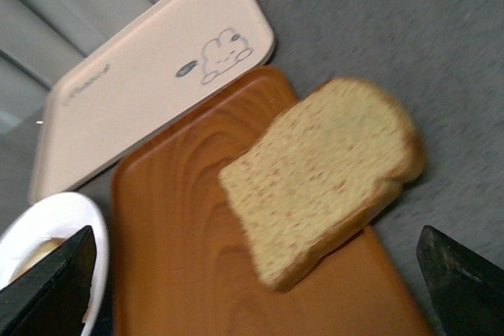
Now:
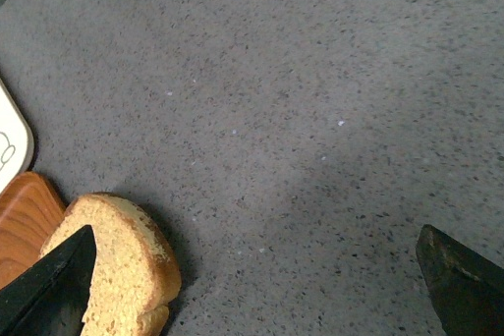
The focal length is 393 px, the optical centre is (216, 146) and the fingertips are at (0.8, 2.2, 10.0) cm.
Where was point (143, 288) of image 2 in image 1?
[390, 155]
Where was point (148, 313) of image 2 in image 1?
[388, 180]
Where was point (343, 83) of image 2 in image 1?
out of view
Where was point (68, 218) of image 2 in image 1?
[315, 94]
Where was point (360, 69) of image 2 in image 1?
out of view
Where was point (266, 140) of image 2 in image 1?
out of view
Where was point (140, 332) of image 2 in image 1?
[375, 193]
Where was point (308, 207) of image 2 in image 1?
out of view
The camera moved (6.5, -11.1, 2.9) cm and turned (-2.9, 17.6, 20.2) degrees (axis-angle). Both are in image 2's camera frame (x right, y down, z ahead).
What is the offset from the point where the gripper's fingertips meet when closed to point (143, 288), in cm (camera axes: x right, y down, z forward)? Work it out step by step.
Match in image 1: (390, 155)
Lens distortion: small
Without the rotation = (390, 155) rotated by (2.9, -17.6, -20.2) degrees = (252, 100)
Shift in y = 100 - 288 = -188 px
Pixels from centre = 100 - 146 = -46 px
Depth = (focal length * move down - pixels from centre * move ahead) / shift = (393 * (-11.1) - (-46) * 2.9) / (-188) = (-4362.3 - (-133.4)) / (-188) = -4228.9 / (-188) = 22.5 cm
Right of the camera = (x - centre x) * depth / focal length = (143 - 216) * 22.5 / 393 = -4.2 cm
Down from the camera = (y - centre y) * depth / focal length = (288 - 146) * 22.5 / 393 = 8.1 cm
Offset = (right, down, depth) - fingertips = (-4.2, 8.1, 22.5) - (0.8, 2.2, 10.0) = (-5.0, 5.9, 12.5) cm
Would closing now pinch that exact spot? no
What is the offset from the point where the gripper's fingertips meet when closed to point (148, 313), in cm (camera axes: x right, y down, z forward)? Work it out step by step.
Match in image 1: (388, 180)
Lens distortion: small
Without the rotation = (388, 180) rotated by (2.9, -17.6, -20.2) degrees = (257, 122)
Shift in y = 122 - 313 = -191 px
Pixels from centre = 122 - 146 = -24 px
Depth = (focal length * move down - pixels from centre * move ahead) / shift = (393 * (-11.1) - (-24) * 2.9) / (-191) = (-4362.3 - (-69.6)) / (-191) = -4292.7 / (-191) = 22.5 cm
Right of the camera = (x - centre x) * depth / focal length = (148 - 216) * 22.5 / 393 = -3.9 cm
Down from the camera = (y - centre y) * depth / focal length = (313 - 146) * 22.5 / 393 = 9.6 cm
Offset = (right, down, depth) - fingertips = (-3.9, 9.6, 22.5) - (0.8, 2.2, 10.0) = (-4.7, 7.4, 12.5) cm
Would closing now pinch that exact spot? no
